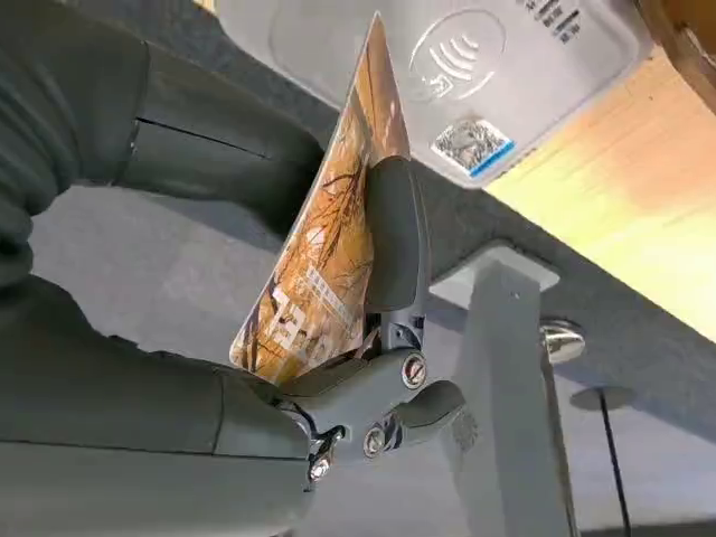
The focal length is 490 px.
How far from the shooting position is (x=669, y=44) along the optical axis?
116 millimetres

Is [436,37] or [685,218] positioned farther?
[685,218]

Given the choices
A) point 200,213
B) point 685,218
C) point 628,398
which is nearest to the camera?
point 685,218

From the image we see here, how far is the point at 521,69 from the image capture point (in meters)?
0.157

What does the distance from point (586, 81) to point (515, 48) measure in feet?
0.090

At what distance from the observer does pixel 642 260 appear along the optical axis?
27.3cm

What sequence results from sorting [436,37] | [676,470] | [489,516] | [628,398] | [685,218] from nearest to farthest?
[436,37] → [685,218] → [489,516] → [628,398] → [676,470]

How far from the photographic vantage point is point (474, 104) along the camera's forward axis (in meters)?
0.169

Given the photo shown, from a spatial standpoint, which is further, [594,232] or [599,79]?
[594,232]

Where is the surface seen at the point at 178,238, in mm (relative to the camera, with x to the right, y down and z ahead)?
(-574, -95, 1557)

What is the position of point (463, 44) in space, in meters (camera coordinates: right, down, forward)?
(0.033, -0.071, 0.152)

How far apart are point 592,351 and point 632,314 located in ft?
0.958

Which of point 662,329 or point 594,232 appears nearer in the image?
point 594,232

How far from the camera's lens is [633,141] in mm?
210

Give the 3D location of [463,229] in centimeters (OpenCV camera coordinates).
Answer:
(30.5, -11.1, 139.4)

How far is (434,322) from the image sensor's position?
1.816 m

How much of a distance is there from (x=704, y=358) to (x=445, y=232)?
50.51 inches

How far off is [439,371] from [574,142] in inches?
79.78

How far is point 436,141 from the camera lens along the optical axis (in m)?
0.183

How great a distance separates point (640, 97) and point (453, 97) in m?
0.084

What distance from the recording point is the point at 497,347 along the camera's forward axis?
50.32 inches

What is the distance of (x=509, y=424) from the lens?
3.879 ft

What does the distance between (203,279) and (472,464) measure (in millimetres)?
1095
